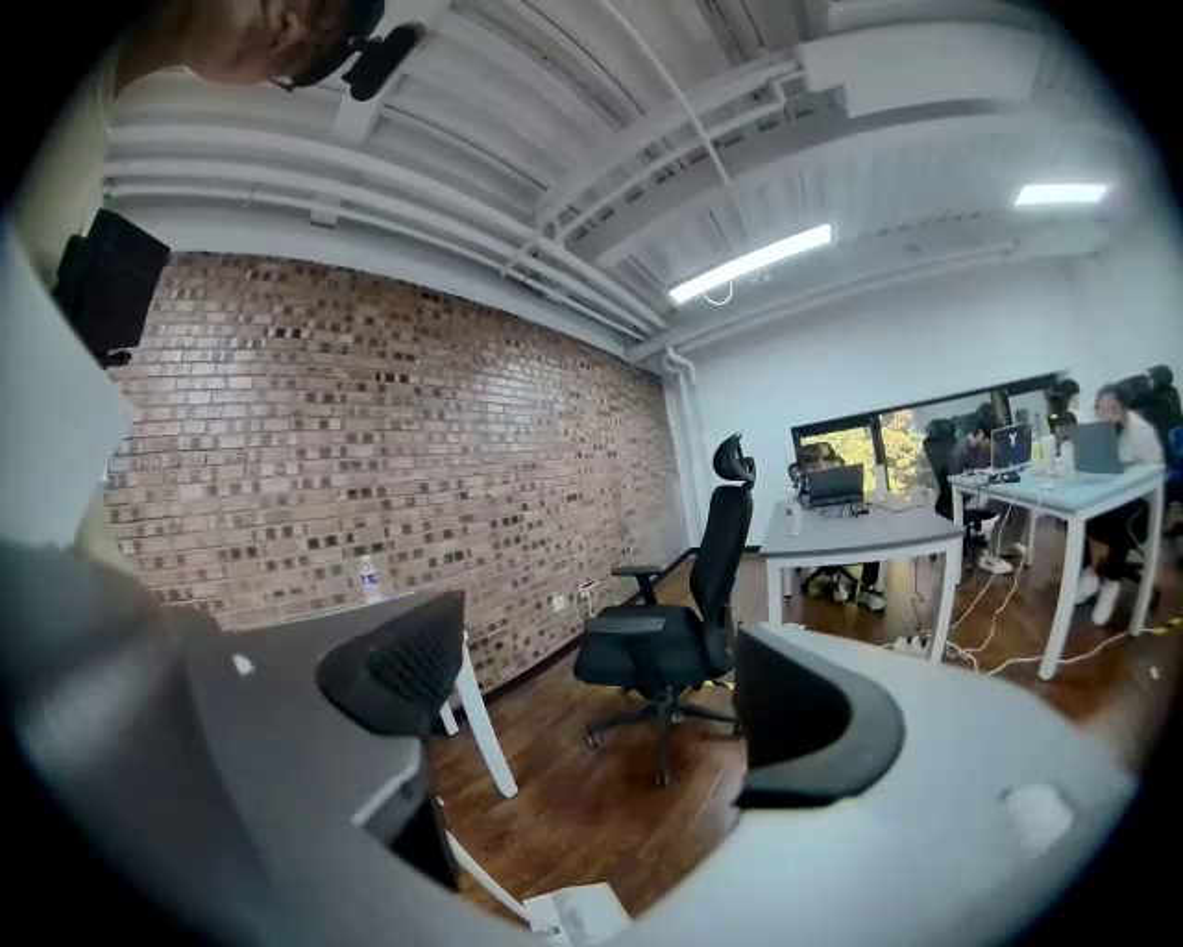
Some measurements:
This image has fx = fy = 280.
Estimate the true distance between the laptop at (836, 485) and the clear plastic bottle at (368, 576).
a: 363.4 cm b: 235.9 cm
b: 235.9 cm
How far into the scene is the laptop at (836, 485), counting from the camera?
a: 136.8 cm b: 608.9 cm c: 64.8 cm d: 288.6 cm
a: 136.8 cm
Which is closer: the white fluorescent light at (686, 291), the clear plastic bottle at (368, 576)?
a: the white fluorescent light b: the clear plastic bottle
b: the clear plastic bottle
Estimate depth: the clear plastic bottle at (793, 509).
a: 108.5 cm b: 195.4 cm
a: 108.5 cm
